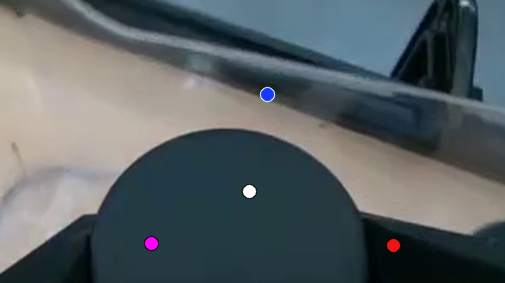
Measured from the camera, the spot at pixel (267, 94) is twenty-six centimetres away.
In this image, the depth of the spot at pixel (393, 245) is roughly nine centimetres.
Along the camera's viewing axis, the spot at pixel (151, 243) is nine centimetres out.
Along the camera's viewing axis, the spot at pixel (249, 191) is nine centimetres out.
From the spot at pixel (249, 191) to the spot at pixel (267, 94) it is seventeen centimetres.
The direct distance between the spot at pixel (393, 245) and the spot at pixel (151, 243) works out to four centimetres.
